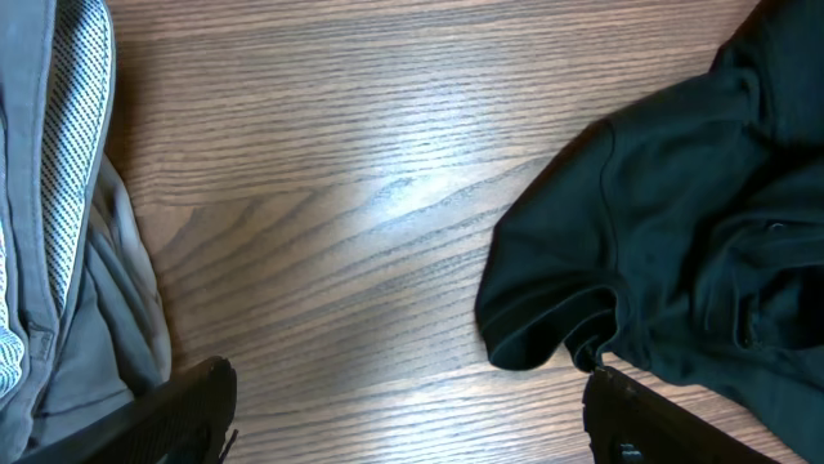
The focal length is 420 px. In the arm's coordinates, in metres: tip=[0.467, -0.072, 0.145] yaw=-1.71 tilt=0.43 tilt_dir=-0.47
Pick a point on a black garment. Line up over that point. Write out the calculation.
Black garment: at (657, 264)
Spot straight below the gripper: (374, 277)
Gap right in the picture ~ 0.180 m
Gap up in the picture ~ 0.005 m
Picture right, in the arm's axes = (cos(yaw), sin(yaw)) = (cos(-1.71), sin(-1.71)) = (-0.139, -0.990)
Picture up, in the arm's axes = (-sin(yaw), cos(yaw)) = (0.990, -0.139)
Move = gap right * picture right + gap up * picture up = 0.180 * (-0.139, -0.990) + 0.005 * (0.990, -0.139) = (-0.020, -0.179) m
Goal = tip + move = (0.467, -0.072) + (-0.020, -0.179) = (0.447, -0.251) m
Distance to move = sqrt((-0.020)**2 + (-0.179)**2) = 0.180 m
Already lined up (within 0.02 m)? 0.180 >= 0.02, so no
